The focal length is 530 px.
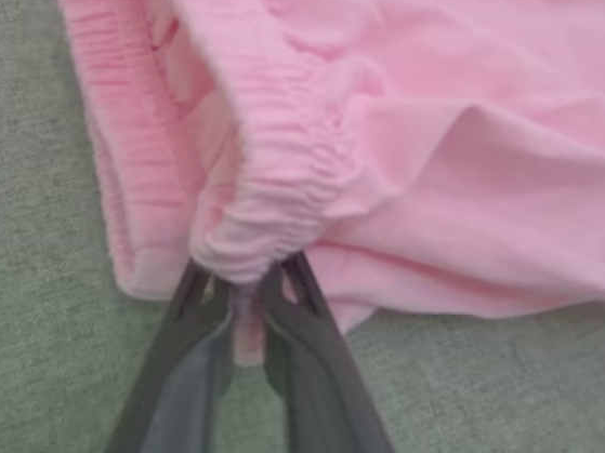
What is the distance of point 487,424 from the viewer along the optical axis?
5.12 inches

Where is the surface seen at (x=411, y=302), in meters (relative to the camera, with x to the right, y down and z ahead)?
(0.023, 0.017, 0.122)

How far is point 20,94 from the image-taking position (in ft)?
0.41

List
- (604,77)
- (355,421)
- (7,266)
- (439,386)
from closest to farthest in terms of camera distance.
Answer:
(355,421), (7,266), (439,386), (604,77)

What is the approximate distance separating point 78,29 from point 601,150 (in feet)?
0.39

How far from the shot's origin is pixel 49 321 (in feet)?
0.35

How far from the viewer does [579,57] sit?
0.503 ft

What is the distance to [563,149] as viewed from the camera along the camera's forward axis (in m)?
0.12

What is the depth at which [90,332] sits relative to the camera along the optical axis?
110 mm

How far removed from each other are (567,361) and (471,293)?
0.04 metres

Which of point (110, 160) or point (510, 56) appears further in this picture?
point (510, 56)

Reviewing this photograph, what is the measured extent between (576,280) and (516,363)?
2.6cm

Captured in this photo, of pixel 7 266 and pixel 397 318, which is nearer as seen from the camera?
pixel 7 266

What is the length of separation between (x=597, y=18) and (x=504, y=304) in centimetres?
9.2

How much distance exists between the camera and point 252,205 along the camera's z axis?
0.08 meters

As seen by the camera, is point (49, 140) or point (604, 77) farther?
point (604, 77)

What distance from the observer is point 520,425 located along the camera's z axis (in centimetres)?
13.2

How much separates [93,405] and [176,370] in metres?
0.05

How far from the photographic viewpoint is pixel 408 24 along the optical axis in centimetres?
12.7

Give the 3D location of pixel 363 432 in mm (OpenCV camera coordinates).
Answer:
(7, 24, 65)

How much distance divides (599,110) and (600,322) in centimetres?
5.4

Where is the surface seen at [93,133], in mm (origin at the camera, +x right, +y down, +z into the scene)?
(-48, -21, 115)

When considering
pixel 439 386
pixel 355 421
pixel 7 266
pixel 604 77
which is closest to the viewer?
pixel 355 421
